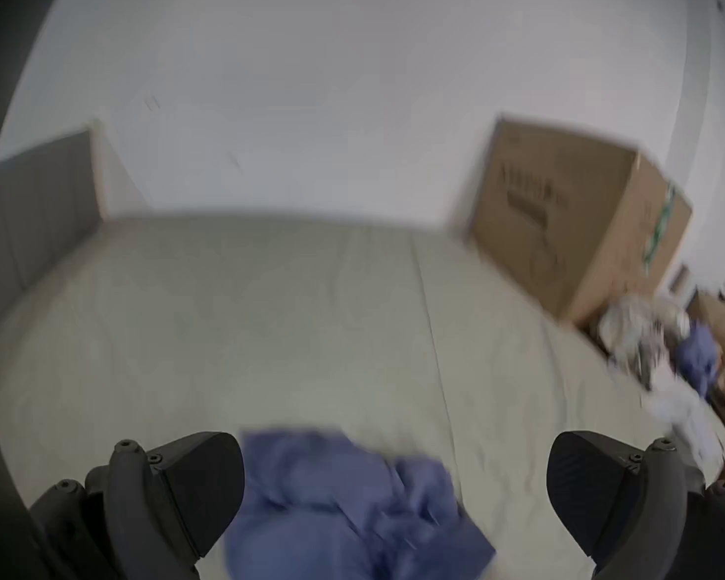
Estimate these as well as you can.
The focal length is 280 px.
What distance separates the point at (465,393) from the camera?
Around 39.4 cm.
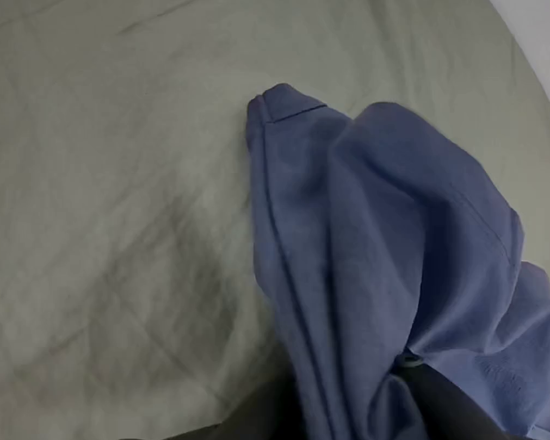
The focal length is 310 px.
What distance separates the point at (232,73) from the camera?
Around 12.3 cm.
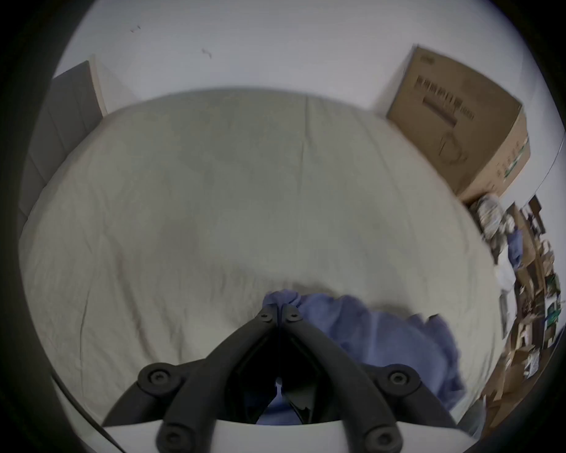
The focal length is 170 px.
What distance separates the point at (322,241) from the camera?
Around 22.4 cm.
